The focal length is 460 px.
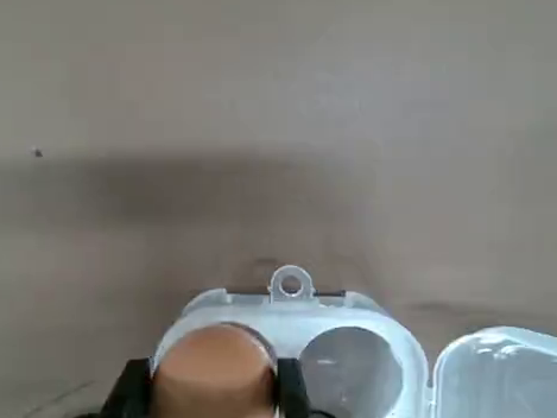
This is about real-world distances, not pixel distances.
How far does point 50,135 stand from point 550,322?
0.23 m

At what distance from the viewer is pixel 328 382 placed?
18.3cm

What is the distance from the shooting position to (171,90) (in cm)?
18.9

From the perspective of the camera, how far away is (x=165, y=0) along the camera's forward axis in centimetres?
18.4

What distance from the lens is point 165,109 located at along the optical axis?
0.19 metres

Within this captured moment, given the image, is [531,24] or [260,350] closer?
[260,350]

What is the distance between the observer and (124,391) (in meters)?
0.12

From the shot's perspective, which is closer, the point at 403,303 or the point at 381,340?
the point at 381,340

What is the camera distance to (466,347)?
175 millimetres

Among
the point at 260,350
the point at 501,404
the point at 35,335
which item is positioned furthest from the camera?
the point at 35,335

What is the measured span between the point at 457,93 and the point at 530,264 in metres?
0.08

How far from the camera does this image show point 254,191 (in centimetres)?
19.5

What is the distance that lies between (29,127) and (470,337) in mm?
196

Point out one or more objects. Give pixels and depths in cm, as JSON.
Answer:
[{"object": "egg", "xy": [211, 385], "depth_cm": 14.2}, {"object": "carton", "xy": [336, 344], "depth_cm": 18.1}]

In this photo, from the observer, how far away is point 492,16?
191 mm

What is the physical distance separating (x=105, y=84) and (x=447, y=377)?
0.18 metres

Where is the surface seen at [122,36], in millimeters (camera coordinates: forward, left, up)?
(185, 64, 71)

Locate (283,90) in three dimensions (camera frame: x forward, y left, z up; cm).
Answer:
(19.1, -0.2, 4.9)
